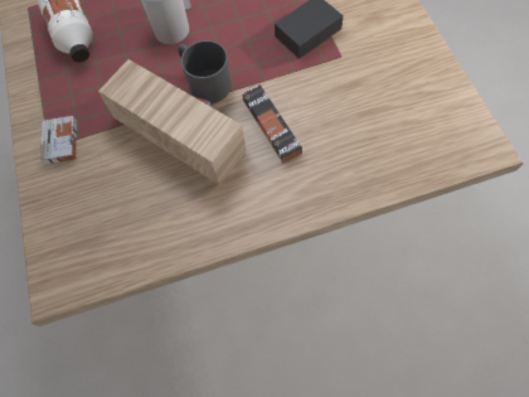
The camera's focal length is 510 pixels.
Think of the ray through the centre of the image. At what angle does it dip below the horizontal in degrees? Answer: 68
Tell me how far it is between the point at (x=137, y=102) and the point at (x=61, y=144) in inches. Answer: 6.0
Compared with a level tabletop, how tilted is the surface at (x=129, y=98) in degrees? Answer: 0
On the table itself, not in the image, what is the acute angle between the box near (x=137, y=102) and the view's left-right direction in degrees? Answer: 35
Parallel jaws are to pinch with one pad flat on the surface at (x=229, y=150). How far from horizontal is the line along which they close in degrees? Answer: 1
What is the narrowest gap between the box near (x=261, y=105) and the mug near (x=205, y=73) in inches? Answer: 1.0
